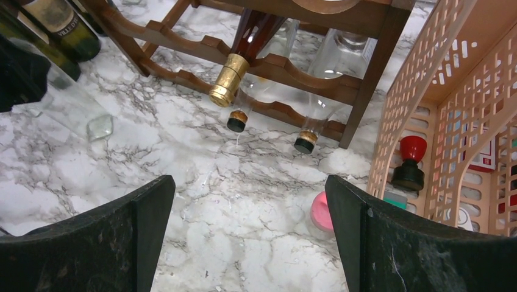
Along the tool axis, the brown rack at pixel <375, 18> sits beyond the tool tip by 5.2 inches.
Relative to the gripper, the brown rack at pixel <375, 18> is on the right.
Centering the tool tip on the wine bottle at pixel <259, 24> calls for a sideways translation of 0.2 inches to the right.
The axial distance from the jaws to the wine bottle at pixel <259, 24> is 10.1 inches.
